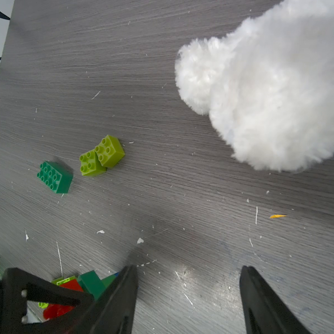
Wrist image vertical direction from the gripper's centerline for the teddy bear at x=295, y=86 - Up
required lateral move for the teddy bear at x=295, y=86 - Right
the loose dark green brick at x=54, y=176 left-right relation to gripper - Left
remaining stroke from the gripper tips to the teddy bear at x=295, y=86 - 7 mm
